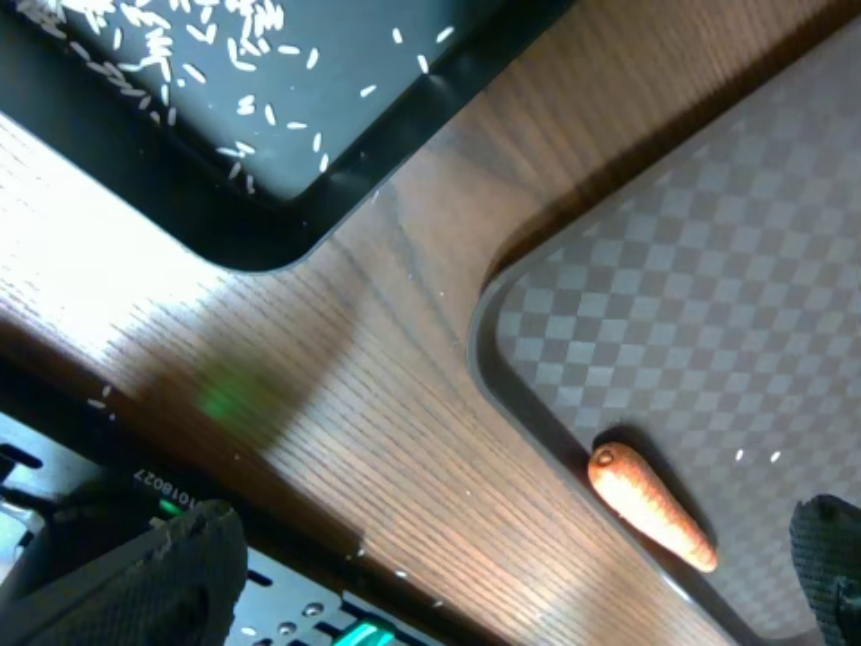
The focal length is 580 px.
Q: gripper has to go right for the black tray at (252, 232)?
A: no
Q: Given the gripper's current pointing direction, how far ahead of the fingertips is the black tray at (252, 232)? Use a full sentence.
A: The approach-axis offset between the TCP and the black tray at (252, 232) is 121 mm.
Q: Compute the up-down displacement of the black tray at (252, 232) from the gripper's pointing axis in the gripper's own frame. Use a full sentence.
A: The gripper's vertical error to the black tray at (252, 232), expressed in its own frame, is 13 mm up.
